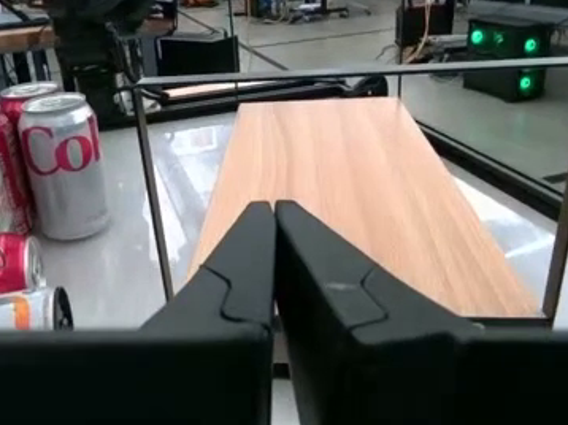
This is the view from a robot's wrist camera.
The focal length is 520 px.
### How far past the fingertips, in the pointing direction, is the long pale plank at (337, 154)?
339mm

### How far ahead of the fingertips, along the gripper's axis, is the pale can at (29, 310)?
140mm

### Exercise: find the lateral displacement from the fingertips to the long pale plank at (337, 154).
right: 93mm

